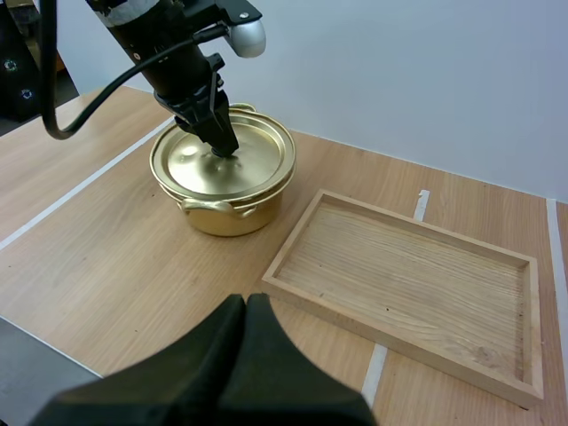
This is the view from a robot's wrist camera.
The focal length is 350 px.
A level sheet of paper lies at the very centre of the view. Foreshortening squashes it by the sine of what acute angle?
45 degrees
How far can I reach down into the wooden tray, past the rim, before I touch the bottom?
1.6 cm
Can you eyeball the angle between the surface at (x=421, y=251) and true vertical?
89 degrees
